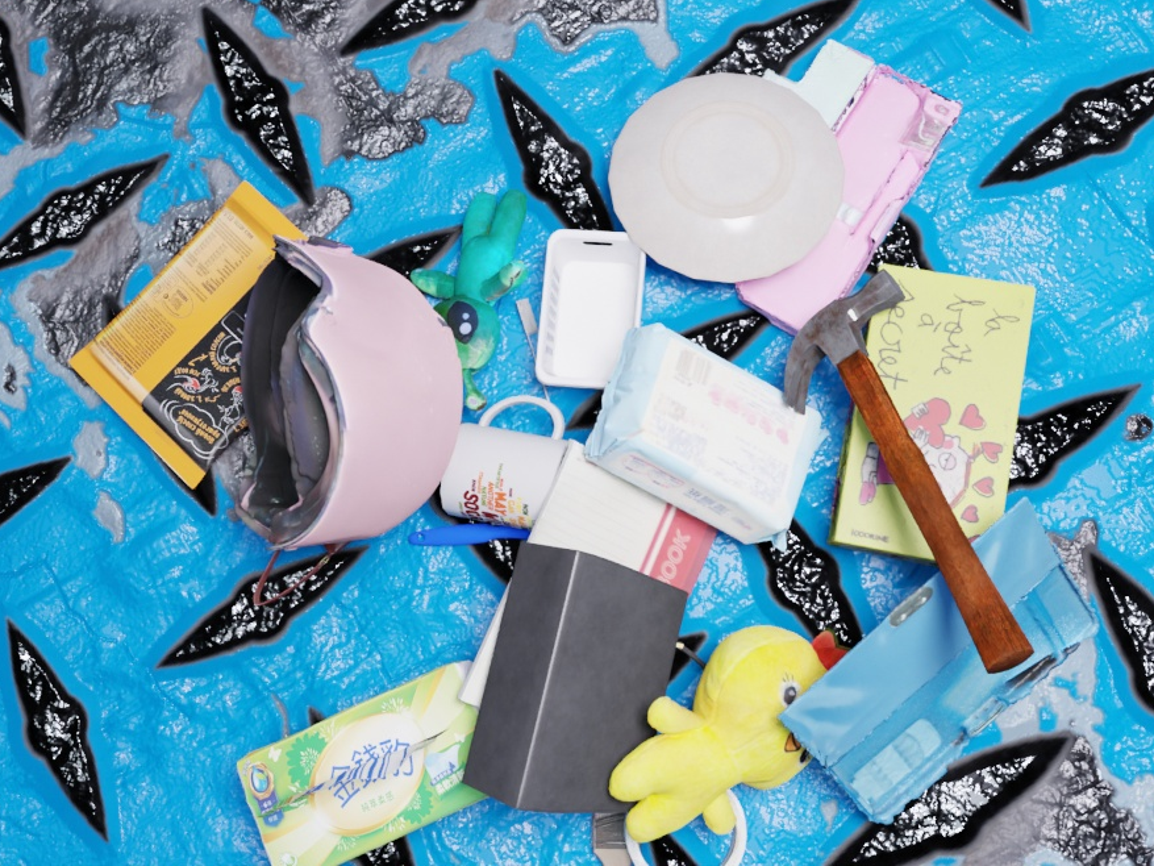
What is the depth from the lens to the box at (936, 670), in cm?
87.0
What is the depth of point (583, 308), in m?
0.966
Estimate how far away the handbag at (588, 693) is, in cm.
89.4
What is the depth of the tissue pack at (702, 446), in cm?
92.3
